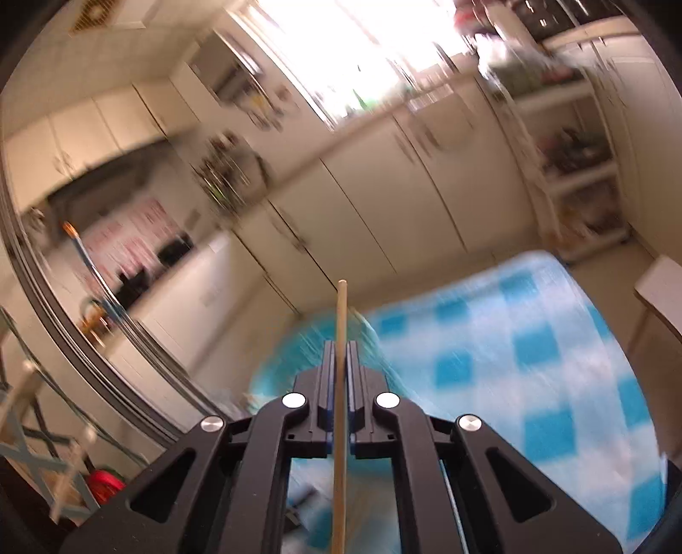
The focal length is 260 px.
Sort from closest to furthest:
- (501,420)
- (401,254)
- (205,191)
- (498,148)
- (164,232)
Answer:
1. (501,420)
2. (498,148)
3. (401,254)
4. (164,232)
5. (205,191)

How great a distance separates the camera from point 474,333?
323 millimetres

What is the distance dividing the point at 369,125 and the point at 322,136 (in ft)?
2.23

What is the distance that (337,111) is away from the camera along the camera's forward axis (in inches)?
54.55

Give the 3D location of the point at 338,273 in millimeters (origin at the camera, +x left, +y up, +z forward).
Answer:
(14, 63, 1433)

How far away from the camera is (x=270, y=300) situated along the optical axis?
155.2cm

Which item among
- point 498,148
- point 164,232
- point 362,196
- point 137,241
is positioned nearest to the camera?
point 498,148

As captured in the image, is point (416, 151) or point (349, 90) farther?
point (349, 90)

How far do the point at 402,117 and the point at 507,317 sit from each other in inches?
34.36

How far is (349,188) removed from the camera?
1.11m

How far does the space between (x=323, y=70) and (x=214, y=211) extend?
1347mm

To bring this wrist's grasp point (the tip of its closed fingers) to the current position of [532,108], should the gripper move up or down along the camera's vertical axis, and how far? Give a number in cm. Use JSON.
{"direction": "up", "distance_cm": 54.6}

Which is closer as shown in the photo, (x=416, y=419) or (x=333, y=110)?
(x=416, y=419)

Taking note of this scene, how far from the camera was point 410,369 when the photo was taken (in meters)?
0.35

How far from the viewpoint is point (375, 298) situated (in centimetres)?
140.0

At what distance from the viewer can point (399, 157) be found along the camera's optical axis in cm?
95.1

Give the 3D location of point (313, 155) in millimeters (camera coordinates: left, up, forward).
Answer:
(119, 577, 1058)

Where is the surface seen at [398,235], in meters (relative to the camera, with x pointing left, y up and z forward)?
(-0.267, 0.229, 1.181)

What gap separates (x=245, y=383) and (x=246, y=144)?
1.58 metres

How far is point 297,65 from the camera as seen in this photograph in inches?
48.72

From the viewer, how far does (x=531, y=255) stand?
34.2 centimetres

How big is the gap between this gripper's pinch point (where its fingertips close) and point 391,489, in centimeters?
21.0

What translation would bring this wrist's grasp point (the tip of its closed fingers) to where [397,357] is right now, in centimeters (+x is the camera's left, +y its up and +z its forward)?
(-8.6, -7.3, 25.4)

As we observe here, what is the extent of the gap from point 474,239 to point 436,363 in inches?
36.49

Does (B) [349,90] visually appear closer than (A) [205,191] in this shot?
Yes

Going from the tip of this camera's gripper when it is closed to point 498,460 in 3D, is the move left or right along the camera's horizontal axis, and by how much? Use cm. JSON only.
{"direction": "right", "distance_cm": 4.3}

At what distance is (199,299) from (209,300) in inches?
2.32
